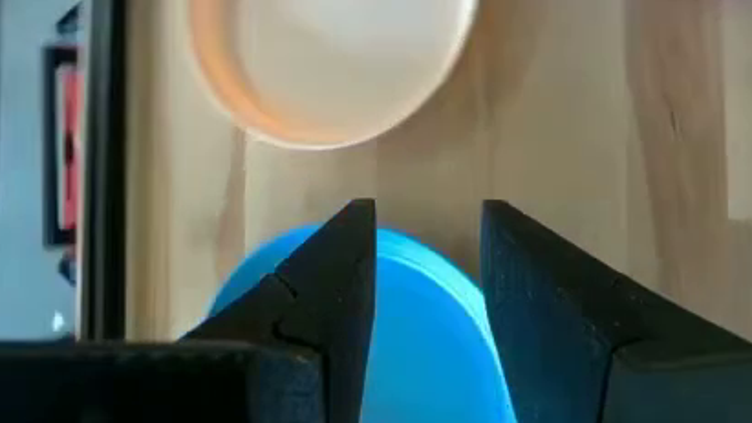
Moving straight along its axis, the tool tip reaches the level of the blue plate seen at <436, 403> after 5.9 inches.
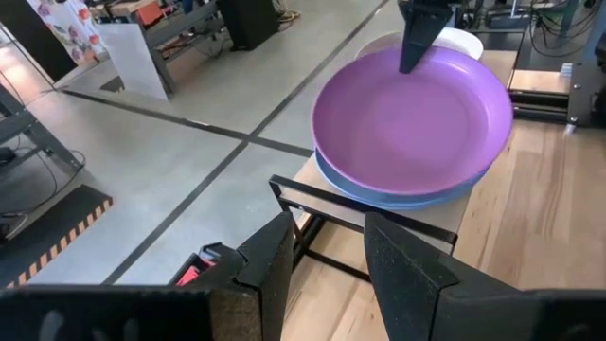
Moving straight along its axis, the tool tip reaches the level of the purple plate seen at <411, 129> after 9.4 inches.
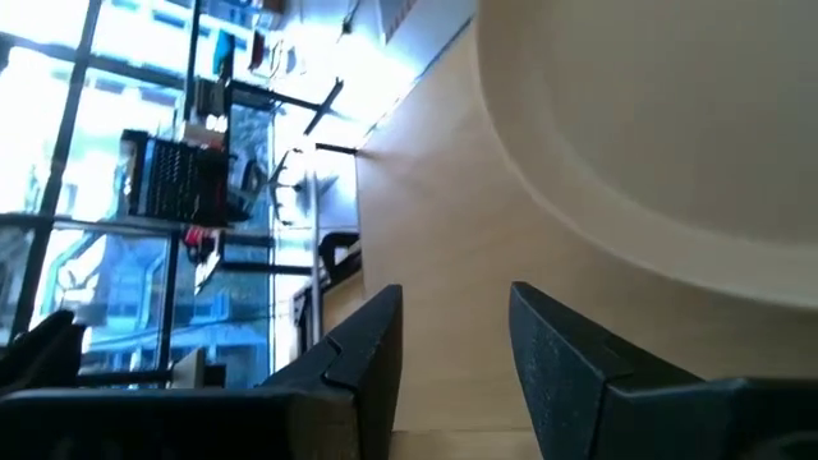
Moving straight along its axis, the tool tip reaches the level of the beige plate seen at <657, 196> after 1.1 inches.
